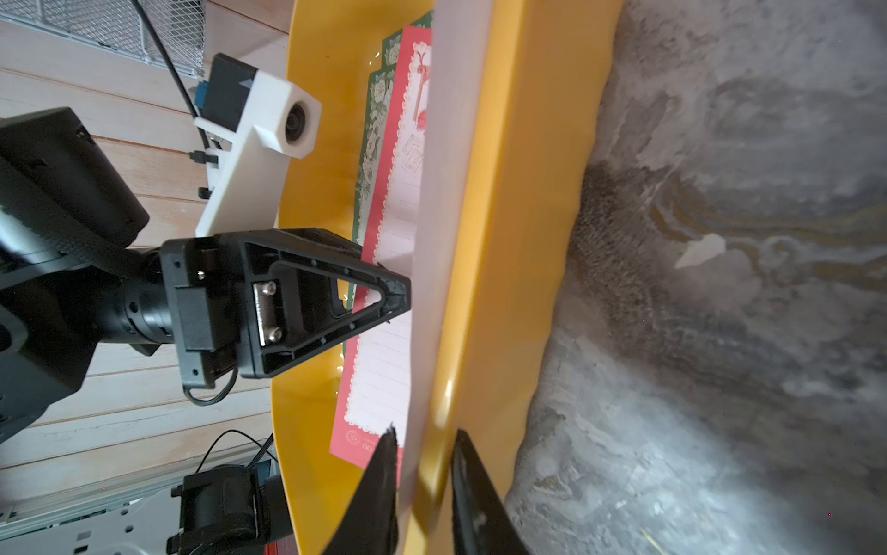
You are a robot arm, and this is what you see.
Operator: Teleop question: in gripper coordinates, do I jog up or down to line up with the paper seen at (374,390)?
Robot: Down.
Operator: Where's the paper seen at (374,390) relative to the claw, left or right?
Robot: Left.
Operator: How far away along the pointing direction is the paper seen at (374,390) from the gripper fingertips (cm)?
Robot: 6.1cm.
